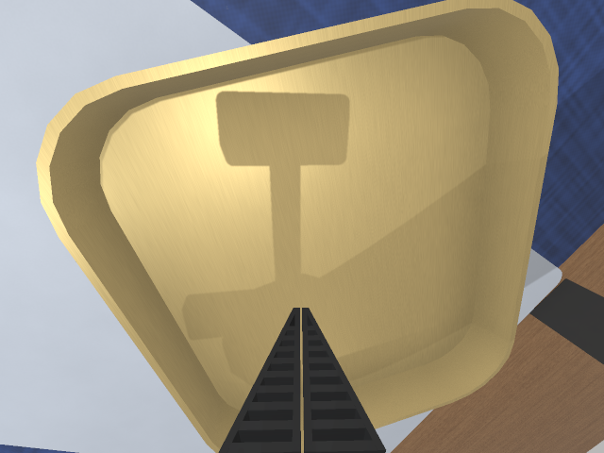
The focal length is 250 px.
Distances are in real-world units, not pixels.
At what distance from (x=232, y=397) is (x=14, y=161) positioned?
204 mm

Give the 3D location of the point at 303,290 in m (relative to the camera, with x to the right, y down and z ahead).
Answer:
(0.001, 0.044, 0.171)

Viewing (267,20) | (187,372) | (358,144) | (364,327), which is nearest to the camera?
(267,20)

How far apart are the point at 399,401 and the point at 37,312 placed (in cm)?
26.1

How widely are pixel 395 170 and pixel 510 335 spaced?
14.8cm

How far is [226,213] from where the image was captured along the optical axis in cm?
14.2

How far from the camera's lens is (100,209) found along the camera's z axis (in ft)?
0.402

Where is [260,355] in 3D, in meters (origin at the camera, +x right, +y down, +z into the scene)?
(-0.032, 0.097, 0.187)

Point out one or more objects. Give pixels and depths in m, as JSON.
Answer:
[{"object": "tray", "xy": [316, 203], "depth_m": 0.148}]

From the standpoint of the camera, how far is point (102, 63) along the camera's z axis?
11.0 cm

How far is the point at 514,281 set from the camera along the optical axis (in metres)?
0.161

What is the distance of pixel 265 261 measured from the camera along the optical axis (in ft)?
0.517

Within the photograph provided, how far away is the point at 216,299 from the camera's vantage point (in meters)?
0.162

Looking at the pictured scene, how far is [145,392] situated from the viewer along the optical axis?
0.185m

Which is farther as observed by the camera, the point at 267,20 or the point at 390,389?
the point at 390,389

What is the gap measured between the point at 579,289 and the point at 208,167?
2.207 m

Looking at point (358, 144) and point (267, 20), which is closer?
point (267, 20)

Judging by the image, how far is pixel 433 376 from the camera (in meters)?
0.214
